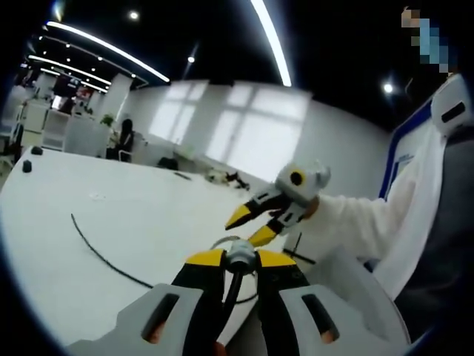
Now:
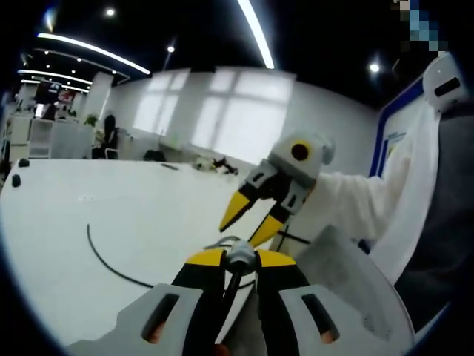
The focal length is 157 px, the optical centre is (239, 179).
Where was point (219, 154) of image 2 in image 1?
[232, 168]
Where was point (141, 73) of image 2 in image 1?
[160, 80]
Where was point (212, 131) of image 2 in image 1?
[227, 145]
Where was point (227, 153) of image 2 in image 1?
[240, 168]
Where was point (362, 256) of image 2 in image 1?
[365, 274]
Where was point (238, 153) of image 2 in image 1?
[250, 169]
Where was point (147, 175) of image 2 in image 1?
[160, 182]
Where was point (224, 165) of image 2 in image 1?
[236, 179]
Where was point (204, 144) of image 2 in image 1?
[218, 157]
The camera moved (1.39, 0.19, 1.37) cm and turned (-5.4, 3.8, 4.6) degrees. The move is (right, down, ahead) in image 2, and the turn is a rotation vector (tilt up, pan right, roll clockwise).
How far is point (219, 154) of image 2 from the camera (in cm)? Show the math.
Same point in image 1: (232, 168)
Lens distortion: small
Without the rotation = (232, 168) rotated by (5.4, -3.8, -4.6) degrees = (220, 154)
Parallax in x = 220 − 219 = 1 px, too small to triangulate
Estimated depth ≈ 261.2 cm
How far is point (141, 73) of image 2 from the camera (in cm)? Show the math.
Same point in image 1: (160, 80)
Lens distortion: too large to triangulate
Estimated depth ≈ 294.3 cm
